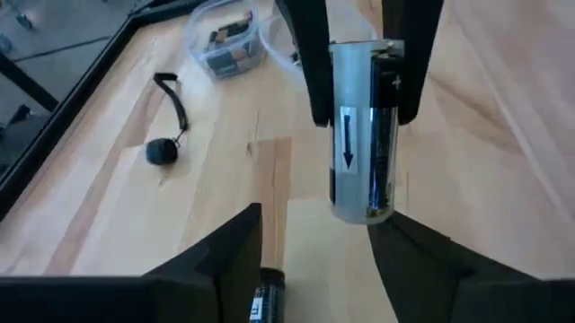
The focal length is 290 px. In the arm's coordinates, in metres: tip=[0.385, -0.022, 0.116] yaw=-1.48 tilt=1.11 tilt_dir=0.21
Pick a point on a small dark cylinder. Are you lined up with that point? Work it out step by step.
Small dark cylinder: at (265, 301)
Where the gripper would land if lowered vertically: (344, 303)
Error right in the image ≈ -0.047 m
Error up in the image ≈ 0.000 m
Image right, in the arm's axes = (cos(yaw), sin(yaw)) = (cos(-1.48), sin(-1.48)) = (0.091, -0.996)
Image up, in the arm's axes = (-sin(yaw), cos(yaw)) = (0.996, 0.091)
Move = error right · image right + error up · image up = -0.047 · (0.091, -0.996) + 0.000 · (0.996, 0.091) = (-0.004, 0.047) m
New position = tip + move = (0.385, -0.022) + (-0.004, 0.047) = (0.381, 0.025) m
Length of the move = √((-0.004)² + 0.047²) = 0.047 m
Lined up (within 0.02 m)? 0.047 ≥ 0.02, so no
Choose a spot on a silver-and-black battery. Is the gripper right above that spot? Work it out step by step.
Silver-and-black battery: at (361, 135)
Where the gripper would land if lowered vertically: (344, 303)
Error right in the image ≈ 0.019 m
Error up in the image ≈ -0.004 m
Image right, in the arm's axes = (cos(yaw), sin(yaw)) = (cos(-1.48), sin(-1.48)) = (0.091, -0.996)
Image up, in the arm's axes = (-sin(yaw), cos(yaw)) = (0.996, 0.091)
Move = error right · image right + error up · image up = 0.019 · (0.091, -0.996) + (-0.004) · (0.996, 0.091) = (-0.002, -0.019) m
New position = tip + move = (0.385, -0.022) + (-0.002, -0.019) = (0.383, -0.041) m
Length of the move = √((-0.002)² + (-0.019)²) = 0.019 m
Lined up (within 0.02 m)? 0.019 < 0.02, so yes
